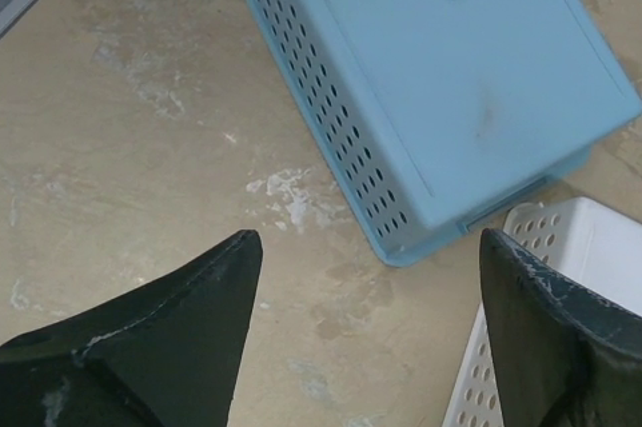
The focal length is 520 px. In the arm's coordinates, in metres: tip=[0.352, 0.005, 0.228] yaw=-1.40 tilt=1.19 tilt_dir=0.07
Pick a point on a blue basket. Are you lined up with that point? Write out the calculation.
Blue basket: pixel (451, 75)
Going straight down, the gripper lands at: (297, 298)
Offset right in the image ≈ 0.077 m
Offset up in the image ≈ 0.128 m
Image right, in the arm's axes = (cos(yaw), sin(yaw)) = (cos(-1.40), sin(-1.40)) = (0.170, -0.985)
Image up, in the arm's axes = (-sin(yaw), cos(yaw)) = (0.985, 0.170)
Move = offset right × image right + offset up × image up = 0.077 × (0.170, -0.985) + 0.128 × (0.985, 0.170) = (0.139, -0.054) m
Target = tip + move = (0.352, 0.005) + (0.139, -0.054) = (0.491, -0.049) m
Distance to move = √(0.139² + (-0.054)²) = 0.149 m
Lined up (within 0.02 m)? 0.149 ≥ 0.02, so no
